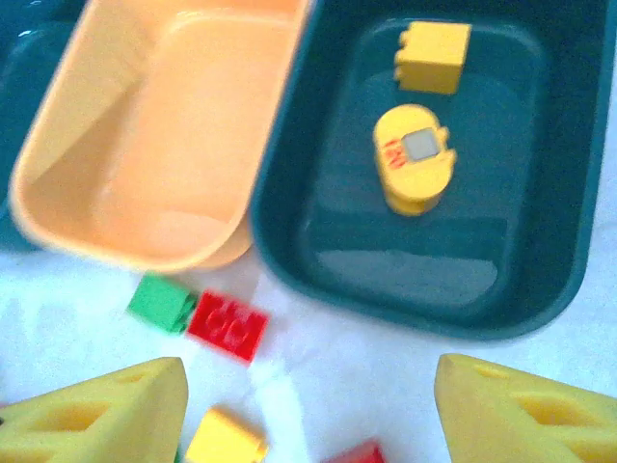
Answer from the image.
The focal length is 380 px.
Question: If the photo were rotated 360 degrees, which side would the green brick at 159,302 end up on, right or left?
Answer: left

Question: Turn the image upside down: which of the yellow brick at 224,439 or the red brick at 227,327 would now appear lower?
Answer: the red brick

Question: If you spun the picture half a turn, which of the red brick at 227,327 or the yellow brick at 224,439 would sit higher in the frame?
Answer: the yellow brick

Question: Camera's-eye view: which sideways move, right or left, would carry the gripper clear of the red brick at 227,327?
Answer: right

